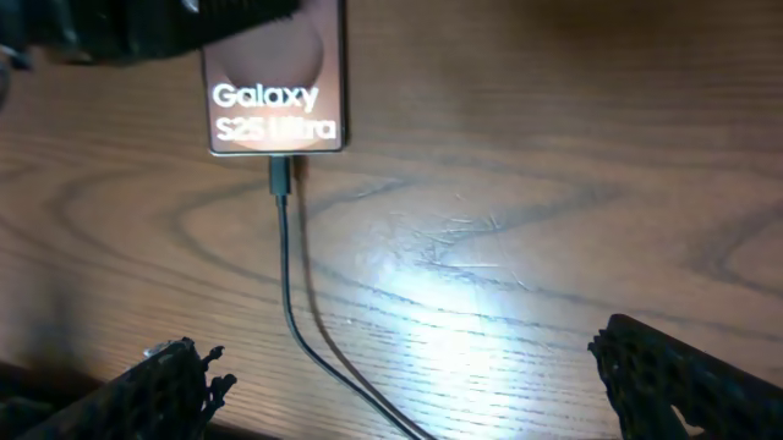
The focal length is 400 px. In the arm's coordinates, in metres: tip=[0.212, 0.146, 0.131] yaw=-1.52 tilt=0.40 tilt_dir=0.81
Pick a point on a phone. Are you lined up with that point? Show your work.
Phone: pixel (275, 66)
Spot straight below the gripper: (457, 244)
Gap right in the picture: about -0.103 m
Gap up in the picture: about 0.101 m
Picture right, in the arm's axes = (cos(yaw), sin(yaw)) = (cos(-1.52), sin(-1.52)) = (0.051, -0.999)
Picture up, in the arm's axes = (-sin(yaw), cos(yaw)) = (0.999, 0.051)
Move = gap right * picture right + gap up * picture up = -0.103 * (0.051, -0.999) + 0.101 * (0.999, 0.051) = (0.096, 0.108) m
New position = tip + move = (0.212, 0.146) + (0.096, 0.108) = (0.308, 0.254) m
Length of the move = sqrt(0.096^2 + 0.108^2) = 0.144 m
Lined up (within 0.02 m)? 0.144 >= 0.02, so no
